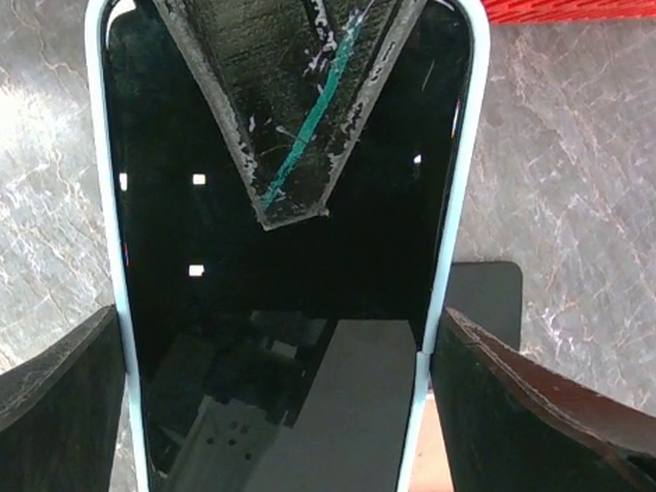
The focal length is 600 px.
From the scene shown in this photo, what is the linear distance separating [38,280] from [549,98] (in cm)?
35.2

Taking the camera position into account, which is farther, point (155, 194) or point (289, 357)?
point (289, 357)

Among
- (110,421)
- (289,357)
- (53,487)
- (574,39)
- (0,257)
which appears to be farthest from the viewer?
(574,39)

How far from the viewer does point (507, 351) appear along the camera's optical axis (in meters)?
0.115

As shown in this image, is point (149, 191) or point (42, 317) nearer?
point (149, 191)

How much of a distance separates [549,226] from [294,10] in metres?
0.371

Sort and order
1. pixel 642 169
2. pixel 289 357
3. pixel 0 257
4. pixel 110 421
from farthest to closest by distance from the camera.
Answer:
pixel 642 169 > pixel 0 257 > pixel 289 357 > pixel 110 421

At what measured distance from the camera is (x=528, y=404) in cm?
9.0

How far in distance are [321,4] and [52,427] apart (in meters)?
0.082

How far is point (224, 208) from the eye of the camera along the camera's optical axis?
0.413 feet

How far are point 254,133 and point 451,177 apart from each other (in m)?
0.041

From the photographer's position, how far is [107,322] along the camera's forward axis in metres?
0.128

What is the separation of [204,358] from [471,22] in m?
0.093

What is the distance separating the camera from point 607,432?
77mm

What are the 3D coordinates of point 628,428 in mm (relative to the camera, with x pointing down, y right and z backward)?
(23, 38, -79)

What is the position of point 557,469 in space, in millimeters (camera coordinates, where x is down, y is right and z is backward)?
(29, 30, -80)

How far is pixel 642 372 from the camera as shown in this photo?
0.475 meters

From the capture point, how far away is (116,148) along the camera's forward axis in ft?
0.391

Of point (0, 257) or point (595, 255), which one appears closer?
point (0, 257)

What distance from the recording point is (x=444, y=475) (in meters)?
0.413

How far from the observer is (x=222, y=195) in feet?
0.408

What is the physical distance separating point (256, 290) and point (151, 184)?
3.3cm

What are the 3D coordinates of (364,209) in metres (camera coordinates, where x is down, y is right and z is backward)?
(-0.008, 0.007, -0.127)
